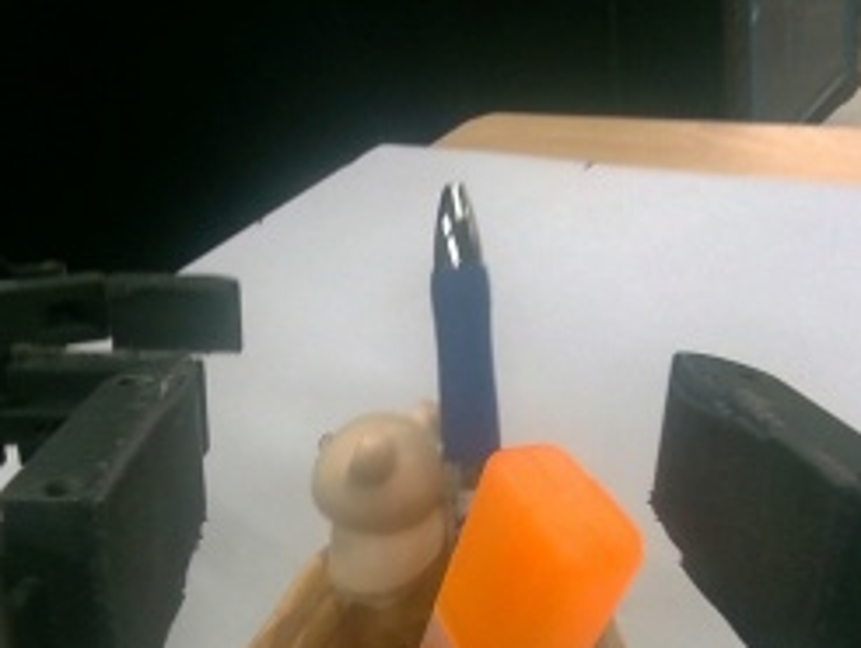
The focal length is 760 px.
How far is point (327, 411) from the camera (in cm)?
34.2
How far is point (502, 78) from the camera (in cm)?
121.9
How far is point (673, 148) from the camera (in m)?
0.480
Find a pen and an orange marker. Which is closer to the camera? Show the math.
Pen: at (463, 345), depth ≈ 14.7 cm
Orange marker: at (509, 607), depth ≈ 11.9 cm
Comparison: 11.9 < 14.7
Answer: orange marker
